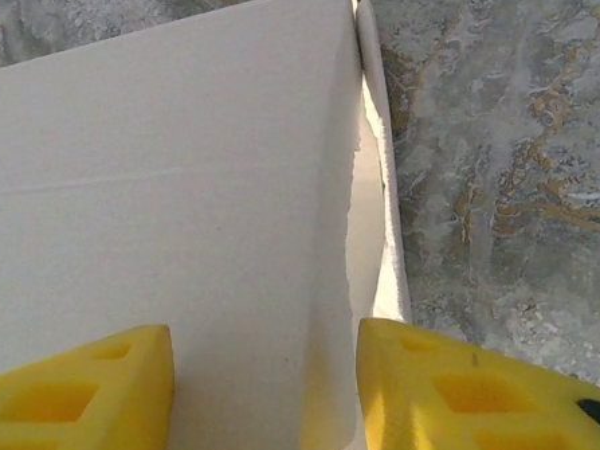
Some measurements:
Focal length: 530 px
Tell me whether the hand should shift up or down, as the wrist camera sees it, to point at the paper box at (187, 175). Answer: Up.
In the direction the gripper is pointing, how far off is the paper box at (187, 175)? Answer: Approximately 4.3 centimetres.
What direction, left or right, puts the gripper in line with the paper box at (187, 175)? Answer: Left.
